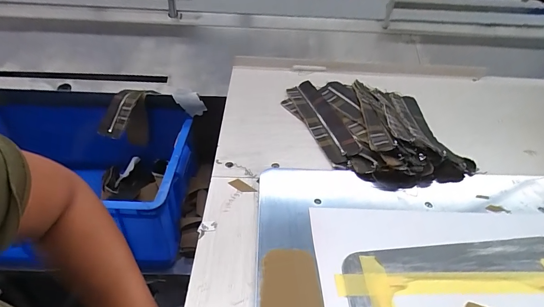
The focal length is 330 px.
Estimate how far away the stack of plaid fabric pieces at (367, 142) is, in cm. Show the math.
Edge pixels: (287, 89), (473, 174)
Actual size: about 35.7 cm
Size in pixels = sqrt((473 - 287)^2 + (174 - 89)^2) = 205 px
Distance from the camera = focal length * actual size / size in pixels = 330 * 35.7 / 205 = 57.5 cm
